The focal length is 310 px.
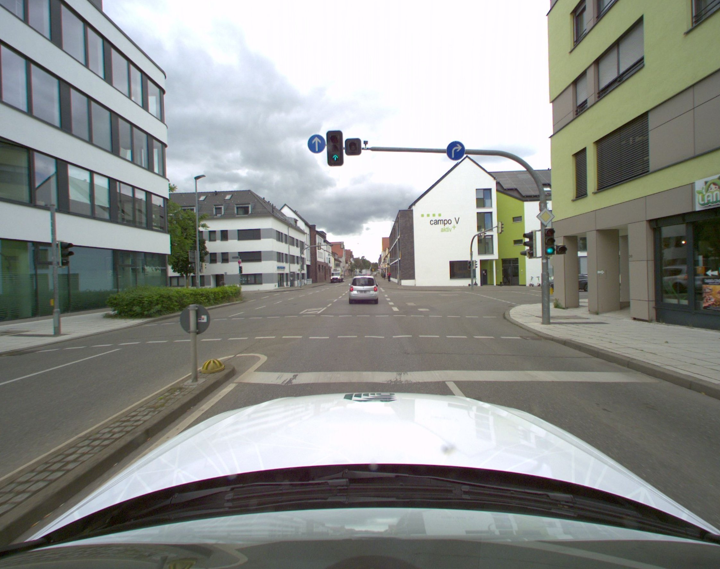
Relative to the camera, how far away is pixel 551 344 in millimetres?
7067

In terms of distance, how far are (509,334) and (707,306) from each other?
5.30 m

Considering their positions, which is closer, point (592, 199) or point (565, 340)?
point (565, 340)

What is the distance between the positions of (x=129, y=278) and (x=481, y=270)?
4526 cm

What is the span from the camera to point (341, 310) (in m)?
14.3

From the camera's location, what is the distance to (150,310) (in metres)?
14.0

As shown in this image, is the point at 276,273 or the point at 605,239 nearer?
the point at 605,239

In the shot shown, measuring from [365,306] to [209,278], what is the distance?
98.3ft

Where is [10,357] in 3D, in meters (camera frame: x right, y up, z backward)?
(-8.81, -1.80, -8.05)

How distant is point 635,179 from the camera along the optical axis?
387 inches

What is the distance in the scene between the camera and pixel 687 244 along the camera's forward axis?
27.8 ft

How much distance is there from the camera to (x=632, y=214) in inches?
393

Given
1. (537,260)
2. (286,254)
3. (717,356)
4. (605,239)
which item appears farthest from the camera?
(286,254)

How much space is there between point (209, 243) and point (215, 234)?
58.7 inches

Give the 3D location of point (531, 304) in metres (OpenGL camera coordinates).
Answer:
(8.64, -0.97, -15.63)

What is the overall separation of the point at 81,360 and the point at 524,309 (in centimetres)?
1457

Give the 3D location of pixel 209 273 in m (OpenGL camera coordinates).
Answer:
(-18.80, 1.34, -39.14)

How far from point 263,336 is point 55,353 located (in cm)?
537

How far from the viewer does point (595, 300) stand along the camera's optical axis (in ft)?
39.1

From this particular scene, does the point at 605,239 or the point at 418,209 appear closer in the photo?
the point at 605,239

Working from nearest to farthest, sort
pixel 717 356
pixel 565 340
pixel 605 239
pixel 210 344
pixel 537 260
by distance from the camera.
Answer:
pixel 717 356
pixel 565 340
pixel 210 344
pixel 605 239
pixel 537 260

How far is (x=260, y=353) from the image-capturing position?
6516 mm

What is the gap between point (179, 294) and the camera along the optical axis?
16.5m
